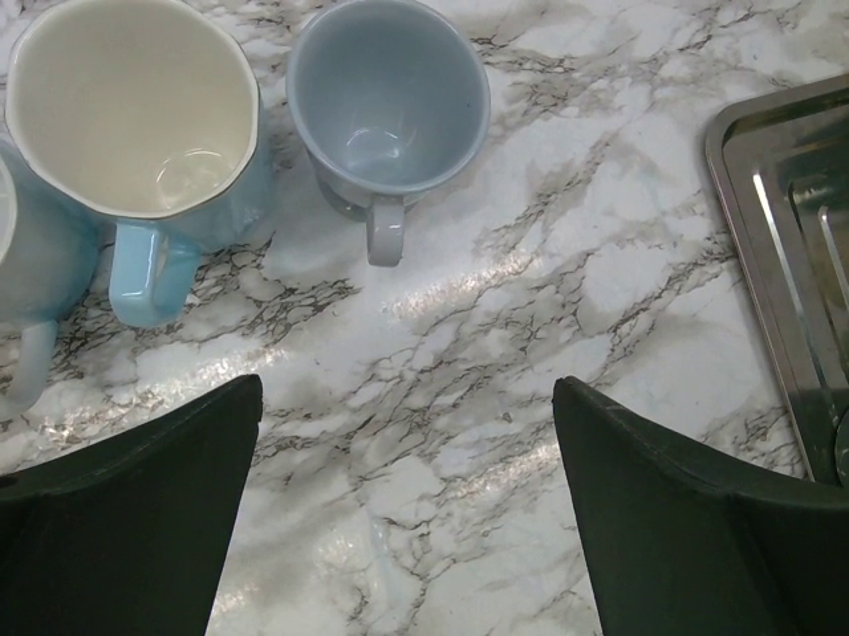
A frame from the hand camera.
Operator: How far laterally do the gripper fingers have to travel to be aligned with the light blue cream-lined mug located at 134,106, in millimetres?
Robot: 118 left
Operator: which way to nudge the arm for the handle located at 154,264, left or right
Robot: left
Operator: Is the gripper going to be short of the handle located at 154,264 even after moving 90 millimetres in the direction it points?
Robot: No.
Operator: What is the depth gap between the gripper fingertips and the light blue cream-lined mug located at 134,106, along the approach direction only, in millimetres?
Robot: 129
